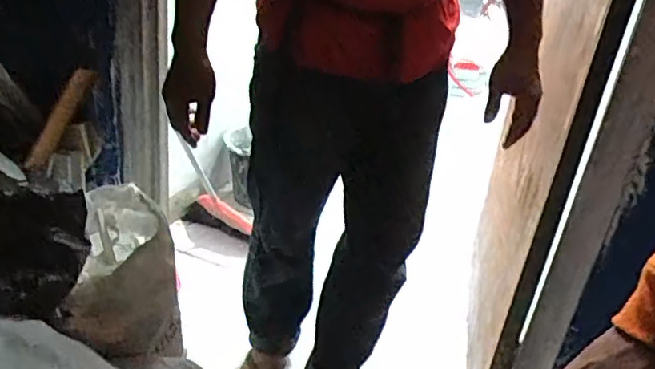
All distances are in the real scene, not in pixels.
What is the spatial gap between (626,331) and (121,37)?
106.5cm

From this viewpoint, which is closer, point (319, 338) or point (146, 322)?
point (146, 322)

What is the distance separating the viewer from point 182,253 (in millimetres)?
1712

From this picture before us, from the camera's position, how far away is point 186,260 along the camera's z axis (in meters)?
1.71

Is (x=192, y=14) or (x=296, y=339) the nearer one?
(x=192, y=14)

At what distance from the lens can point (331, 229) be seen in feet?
4.01

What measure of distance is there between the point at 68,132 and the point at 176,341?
47.4 cm

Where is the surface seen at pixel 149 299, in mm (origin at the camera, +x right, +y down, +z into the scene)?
(-271, 174, 906)

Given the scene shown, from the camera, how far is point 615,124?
0.83 m

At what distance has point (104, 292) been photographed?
852 mm

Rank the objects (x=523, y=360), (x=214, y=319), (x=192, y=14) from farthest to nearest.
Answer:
(x=214, y=319)
(x=523, y=360)
(x=192, y=14)

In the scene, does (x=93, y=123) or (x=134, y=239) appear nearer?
(x=134, y=239)

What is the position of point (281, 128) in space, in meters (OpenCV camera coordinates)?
(-0.081, -0.098, 1.053)

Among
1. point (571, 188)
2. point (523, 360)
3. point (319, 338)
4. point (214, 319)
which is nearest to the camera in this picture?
point (571, 188)

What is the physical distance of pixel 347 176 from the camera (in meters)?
1.15

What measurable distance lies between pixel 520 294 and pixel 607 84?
418mm

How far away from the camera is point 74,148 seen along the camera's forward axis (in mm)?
1178

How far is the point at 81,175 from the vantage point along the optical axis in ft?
4.16

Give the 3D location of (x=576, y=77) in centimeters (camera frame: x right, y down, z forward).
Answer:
(39.3, -16.9, 94.3)

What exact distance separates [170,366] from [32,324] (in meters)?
0.21

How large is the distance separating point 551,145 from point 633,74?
258mm

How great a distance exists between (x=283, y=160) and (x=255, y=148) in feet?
0.19

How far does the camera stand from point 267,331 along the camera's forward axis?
136.2 cm
